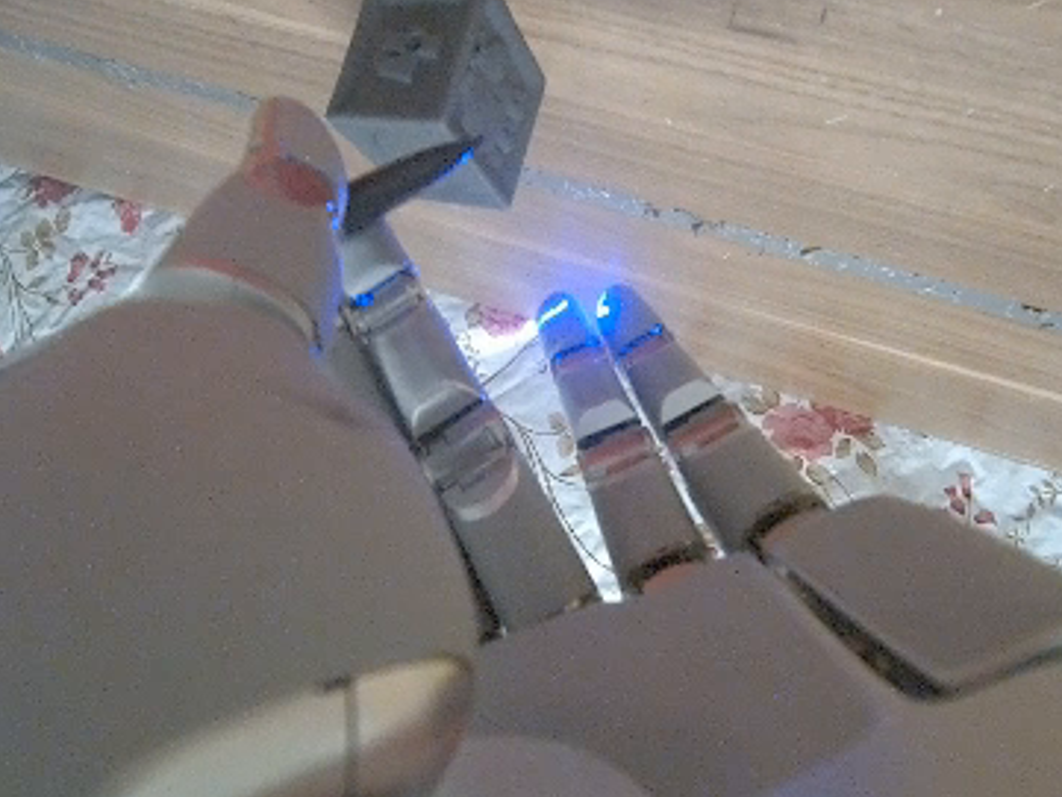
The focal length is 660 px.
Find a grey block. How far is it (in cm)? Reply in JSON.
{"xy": [439, 77], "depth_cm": 22.8}
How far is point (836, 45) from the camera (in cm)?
21.2
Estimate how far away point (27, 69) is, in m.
0.422
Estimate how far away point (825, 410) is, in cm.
58.5
